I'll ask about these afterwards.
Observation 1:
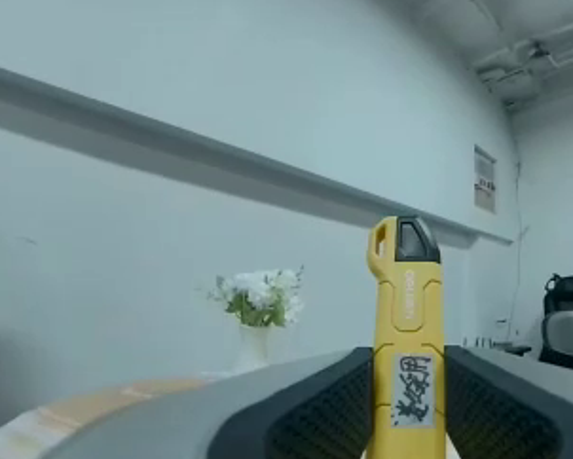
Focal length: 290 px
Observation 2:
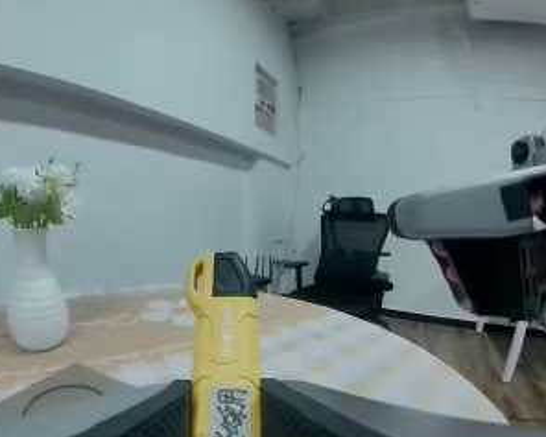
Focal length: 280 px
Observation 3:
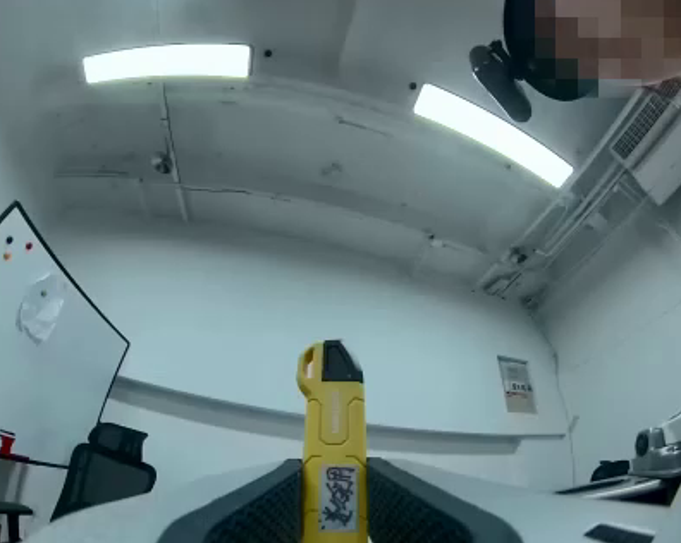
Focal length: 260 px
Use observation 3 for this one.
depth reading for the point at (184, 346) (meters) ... 1.6
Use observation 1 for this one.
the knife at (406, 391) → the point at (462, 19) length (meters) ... 2.6
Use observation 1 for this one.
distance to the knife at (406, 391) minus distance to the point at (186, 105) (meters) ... -1.0
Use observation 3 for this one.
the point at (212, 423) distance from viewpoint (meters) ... 1.4
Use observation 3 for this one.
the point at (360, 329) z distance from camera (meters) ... 2.0
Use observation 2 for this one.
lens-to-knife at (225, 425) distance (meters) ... 0.1
